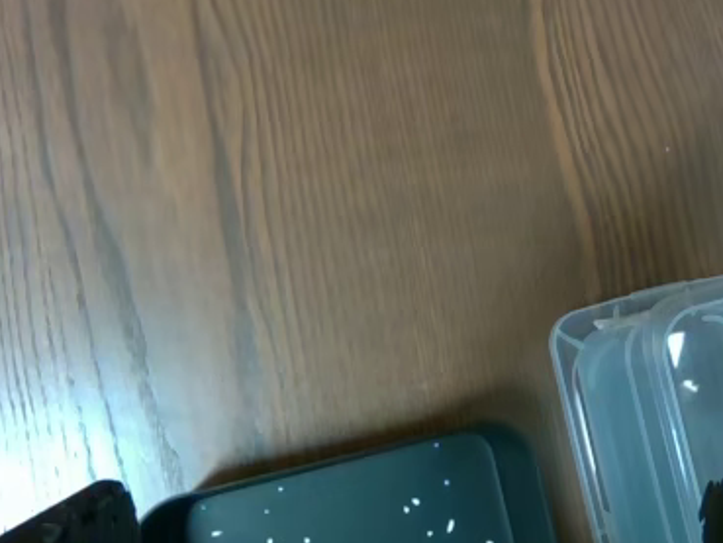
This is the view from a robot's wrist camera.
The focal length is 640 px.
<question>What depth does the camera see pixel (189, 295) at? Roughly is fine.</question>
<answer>33 centimeters</answer>
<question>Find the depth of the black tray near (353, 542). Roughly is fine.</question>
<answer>32 centimeters</answer>
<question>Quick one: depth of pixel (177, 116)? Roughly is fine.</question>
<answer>35 centimeters</answer>
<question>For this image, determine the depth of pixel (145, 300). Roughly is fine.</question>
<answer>33 centimeters</answer>
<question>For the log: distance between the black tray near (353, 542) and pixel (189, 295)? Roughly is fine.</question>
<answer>15 centimeters</answer>
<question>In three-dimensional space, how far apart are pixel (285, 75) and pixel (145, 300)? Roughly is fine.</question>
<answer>14 centimeters</answer>
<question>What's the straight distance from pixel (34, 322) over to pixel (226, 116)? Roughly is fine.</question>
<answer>14 centimeters</answer>
